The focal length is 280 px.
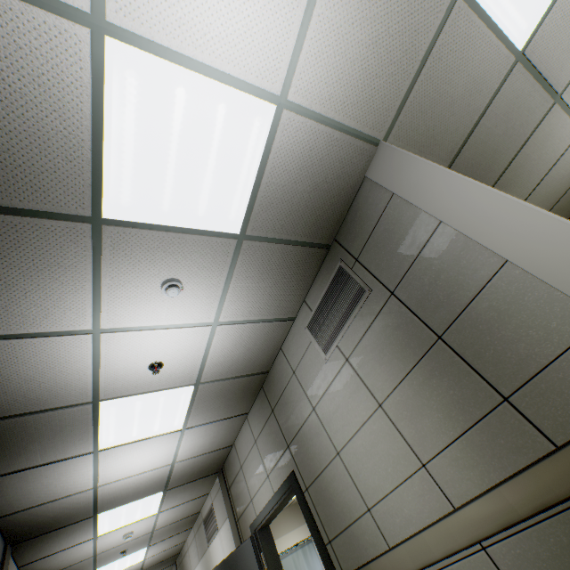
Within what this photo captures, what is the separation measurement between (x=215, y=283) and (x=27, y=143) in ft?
4.88

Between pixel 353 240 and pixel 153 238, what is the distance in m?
1.70

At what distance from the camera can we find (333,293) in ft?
9.42

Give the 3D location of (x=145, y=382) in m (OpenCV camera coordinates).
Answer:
(-1.46, 1.02, 2.98)

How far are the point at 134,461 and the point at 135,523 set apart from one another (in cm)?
253

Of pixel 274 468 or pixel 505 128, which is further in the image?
pixel 274 468

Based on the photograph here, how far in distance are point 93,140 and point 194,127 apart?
22.0 inches

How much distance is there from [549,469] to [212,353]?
2748mm

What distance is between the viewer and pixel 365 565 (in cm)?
244

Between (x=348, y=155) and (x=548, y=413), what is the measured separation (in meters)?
2.10

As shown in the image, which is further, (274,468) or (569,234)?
(274,468)

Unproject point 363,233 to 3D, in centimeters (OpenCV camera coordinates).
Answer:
(71, -46, 256)

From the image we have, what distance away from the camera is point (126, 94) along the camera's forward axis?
1511 millimetres

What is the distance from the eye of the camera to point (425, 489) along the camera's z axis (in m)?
2.05

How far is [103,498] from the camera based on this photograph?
415cm

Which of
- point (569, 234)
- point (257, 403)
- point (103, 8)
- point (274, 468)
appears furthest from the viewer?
point (257, 403)

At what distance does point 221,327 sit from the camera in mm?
2951

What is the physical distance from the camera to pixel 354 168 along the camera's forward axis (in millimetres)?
2432

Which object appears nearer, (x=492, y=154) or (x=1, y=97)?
(x=1, y=97)

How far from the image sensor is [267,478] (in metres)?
3.96

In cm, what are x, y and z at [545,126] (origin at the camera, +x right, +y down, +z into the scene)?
(290, -177, 317)

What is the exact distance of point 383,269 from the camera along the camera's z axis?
238cm

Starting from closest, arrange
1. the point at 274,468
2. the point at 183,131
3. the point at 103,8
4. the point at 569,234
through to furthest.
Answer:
the point at 103,8 → the point at 569,234 → the point at 183,131 → the point at 274,468
